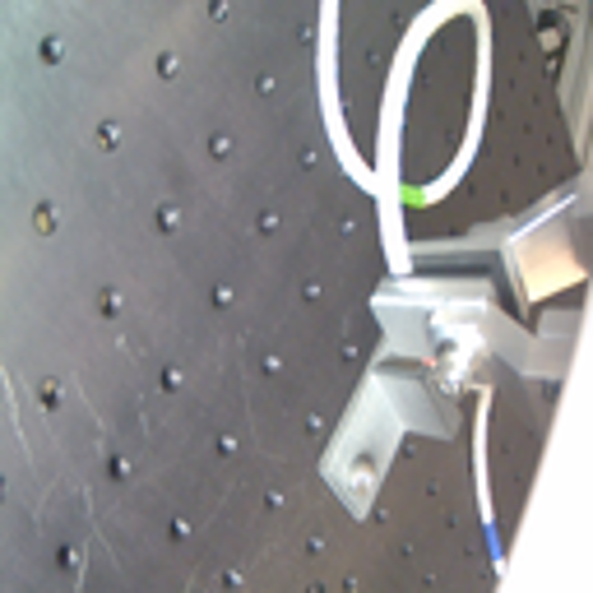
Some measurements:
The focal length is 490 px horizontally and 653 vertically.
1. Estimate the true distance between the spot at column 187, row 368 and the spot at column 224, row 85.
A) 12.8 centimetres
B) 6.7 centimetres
B)
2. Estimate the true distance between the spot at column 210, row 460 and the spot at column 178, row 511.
1.5 centimetres.
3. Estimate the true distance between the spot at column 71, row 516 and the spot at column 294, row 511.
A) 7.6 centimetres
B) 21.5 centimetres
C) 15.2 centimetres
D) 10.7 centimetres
A)
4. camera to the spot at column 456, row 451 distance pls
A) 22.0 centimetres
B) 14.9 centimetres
A)
